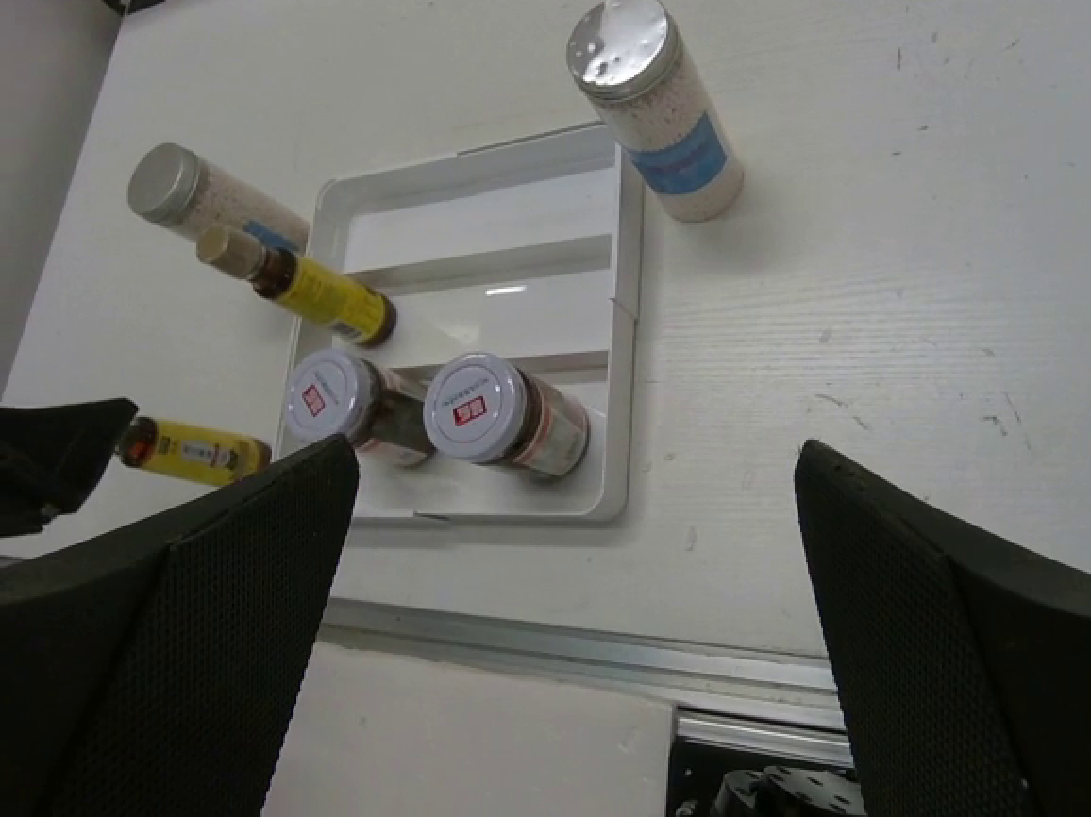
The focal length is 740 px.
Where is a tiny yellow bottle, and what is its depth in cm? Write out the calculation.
Position in the image: (195, 453)
Edge pixels: (188, 481), (198, 427)
Size in the image = sqrt((198 - 188)^2 + (481 - 427)^2) = 55 px
Actual size ≈ 3.9 cm
Depth = focal length * actual size / size in the image = 740 * 3.9 / 55 = 52.5 cm
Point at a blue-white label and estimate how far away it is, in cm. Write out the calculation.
Position in the image: (689, 165)
Edge pixels: (644, 178), (719, 143)
Size in the image = sqrt((719 - 644)^2 + (178 - 143)^2) = 83 px
Actual size ≈ 4.9 cm
Depth = focal length * actual size / size in the image = 740 * 4.9 / 83 = 43.7 cm
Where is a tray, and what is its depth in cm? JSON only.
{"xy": [501, 246], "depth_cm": 55.5}
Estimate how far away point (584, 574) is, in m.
0.461
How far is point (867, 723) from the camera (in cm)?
10.9
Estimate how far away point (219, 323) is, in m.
0.675
